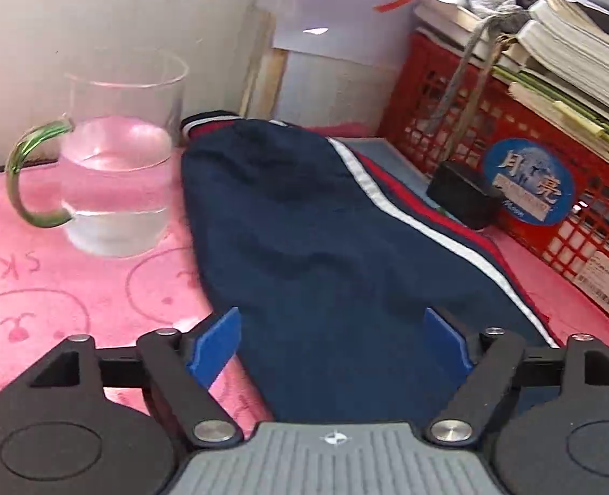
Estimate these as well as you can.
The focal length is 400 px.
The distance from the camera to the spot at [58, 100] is 23.5 cm.
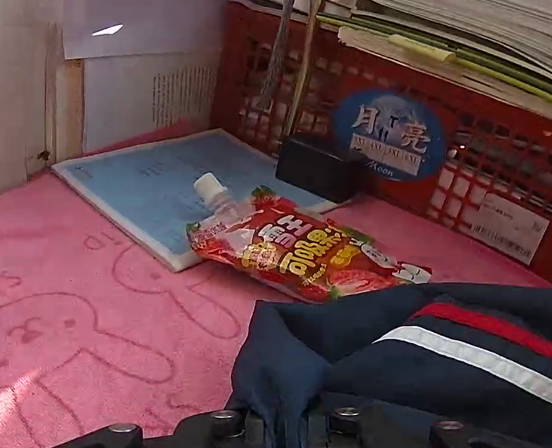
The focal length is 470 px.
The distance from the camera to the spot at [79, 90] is 34.3 cm.
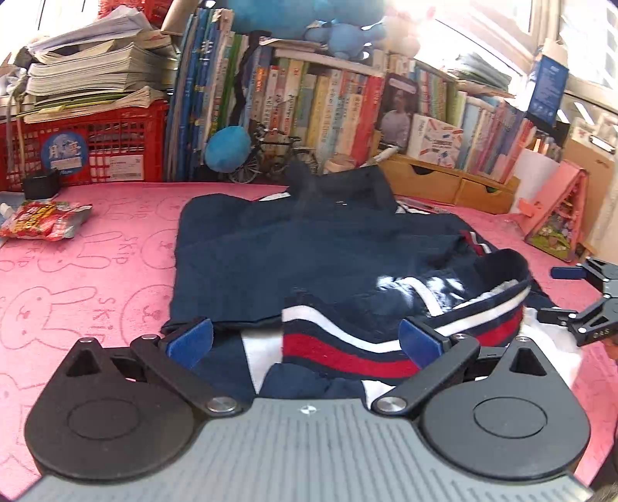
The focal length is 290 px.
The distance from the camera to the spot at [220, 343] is 18.5 cm.
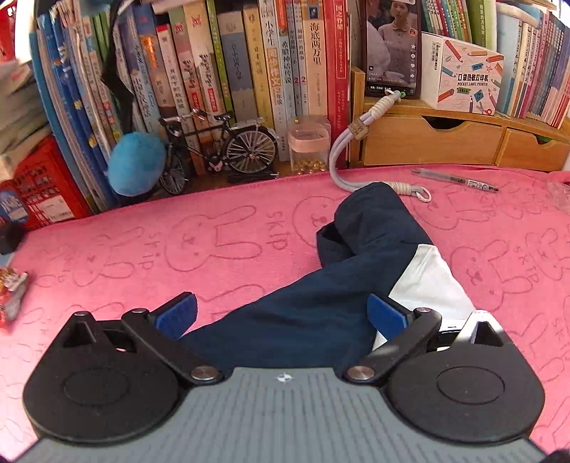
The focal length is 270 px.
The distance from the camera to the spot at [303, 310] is 13.7 cm.
